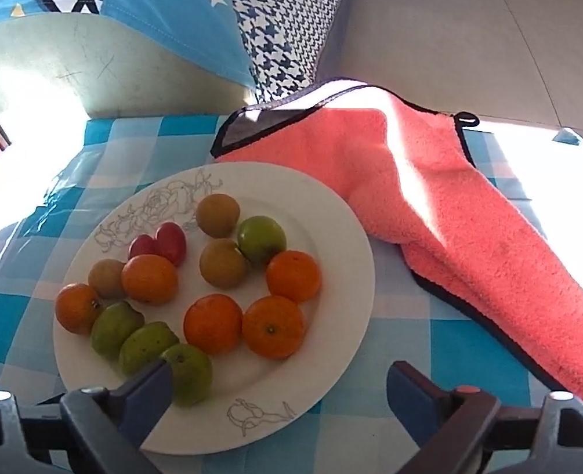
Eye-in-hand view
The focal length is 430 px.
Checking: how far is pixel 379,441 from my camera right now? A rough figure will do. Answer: approx. 20 cm
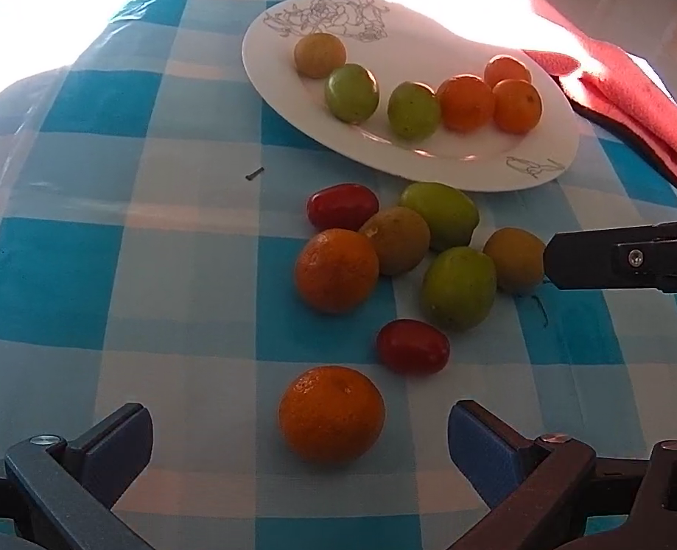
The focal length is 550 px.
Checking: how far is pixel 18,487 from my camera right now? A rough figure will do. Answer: approx. 8 cm
